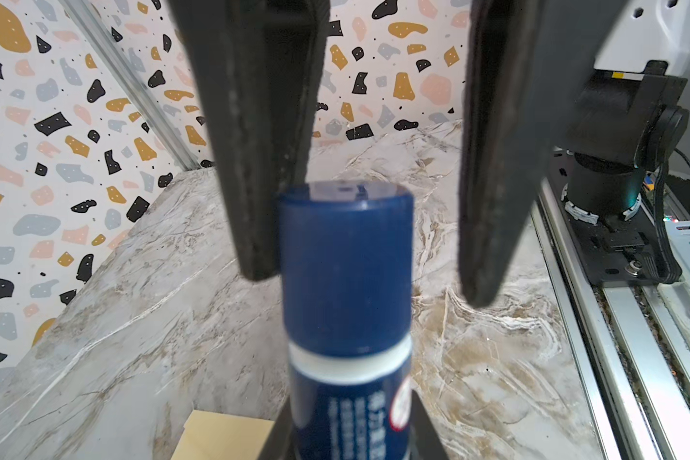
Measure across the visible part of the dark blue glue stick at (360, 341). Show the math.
Actual span ≈ 2.1 cm
Opposite edges: (289, 341), (411, 341)
Span in pixels = 411 − 289 = 122 px
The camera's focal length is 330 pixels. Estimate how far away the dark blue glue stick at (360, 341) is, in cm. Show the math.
Distance from the camera = focal length × actual span ÷ span in pixels = 330 × 2.1 ÷ 122 = 5.7 cm
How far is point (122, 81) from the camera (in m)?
0.670
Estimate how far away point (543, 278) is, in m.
0.331
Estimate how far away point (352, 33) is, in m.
0.581
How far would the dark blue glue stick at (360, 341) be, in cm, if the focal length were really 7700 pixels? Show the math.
Distance from the camera = focal length × actual span ÷ span in pixels = 7700 × 2.1 ÷ 122 = 132.5 cm
